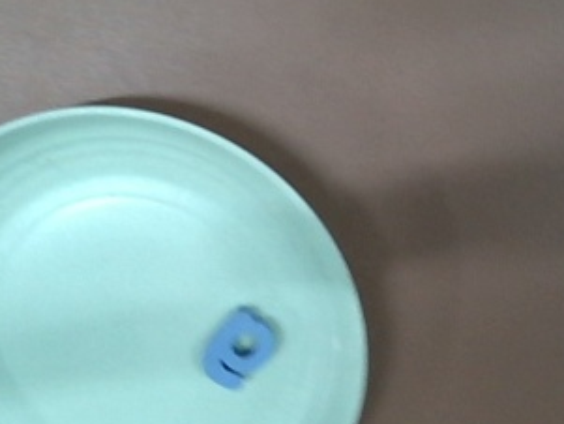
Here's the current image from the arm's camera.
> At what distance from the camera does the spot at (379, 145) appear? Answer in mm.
Around 289 mm.
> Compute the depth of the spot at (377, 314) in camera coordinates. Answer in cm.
About 30.6 cm from the camera.
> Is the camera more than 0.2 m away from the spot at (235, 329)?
Yes.
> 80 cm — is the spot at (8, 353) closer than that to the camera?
Yes.
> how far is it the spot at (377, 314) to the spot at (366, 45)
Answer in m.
Roughly 0.110 m in a straight line.
